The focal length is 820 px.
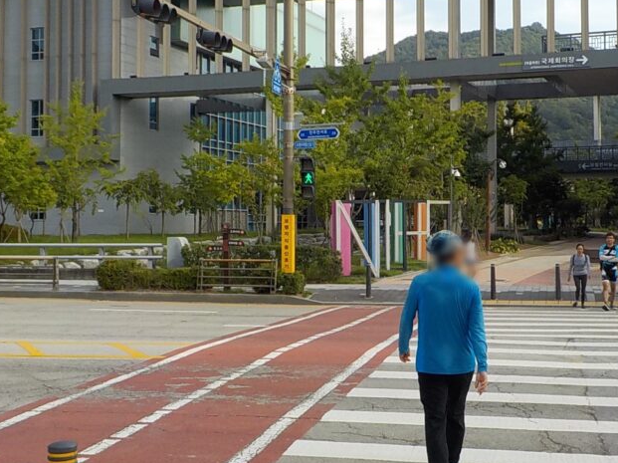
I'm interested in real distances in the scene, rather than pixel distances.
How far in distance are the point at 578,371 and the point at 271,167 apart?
19988 millimetres

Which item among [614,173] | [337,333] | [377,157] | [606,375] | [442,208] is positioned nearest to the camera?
[606,375]

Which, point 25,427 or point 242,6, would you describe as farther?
point 242,6

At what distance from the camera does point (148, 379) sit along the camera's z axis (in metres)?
10.7

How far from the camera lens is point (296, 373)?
35.5 ft

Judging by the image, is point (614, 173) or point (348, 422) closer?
point (348, 422)

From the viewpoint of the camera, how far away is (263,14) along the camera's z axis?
65125mm

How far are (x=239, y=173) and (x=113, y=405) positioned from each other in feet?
71.5

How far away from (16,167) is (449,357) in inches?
1288

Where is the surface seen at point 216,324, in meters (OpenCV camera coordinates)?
(-1.86, 1.87, 17.01)

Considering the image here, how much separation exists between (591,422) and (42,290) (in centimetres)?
1996

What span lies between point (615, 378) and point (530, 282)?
16681 mm

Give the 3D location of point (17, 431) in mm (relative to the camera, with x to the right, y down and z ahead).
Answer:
(-2785, 1920, 8271)

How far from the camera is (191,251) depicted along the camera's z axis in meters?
25.0

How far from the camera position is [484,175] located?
47.4 meters

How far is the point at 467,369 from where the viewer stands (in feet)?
18.4

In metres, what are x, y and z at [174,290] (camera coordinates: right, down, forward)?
(-3.76, 1.65, 23.76)

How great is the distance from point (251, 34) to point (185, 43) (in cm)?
492

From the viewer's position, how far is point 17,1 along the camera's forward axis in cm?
5469

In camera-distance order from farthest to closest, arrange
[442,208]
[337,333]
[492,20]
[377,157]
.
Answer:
1. [492,20]
2. [442,208]
3. [377,157]
4. [337,333]

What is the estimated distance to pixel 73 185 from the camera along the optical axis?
41.8m

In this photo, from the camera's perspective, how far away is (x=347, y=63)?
128 ft

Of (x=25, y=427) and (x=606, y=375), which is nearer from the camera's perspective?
(x=25, y=427)
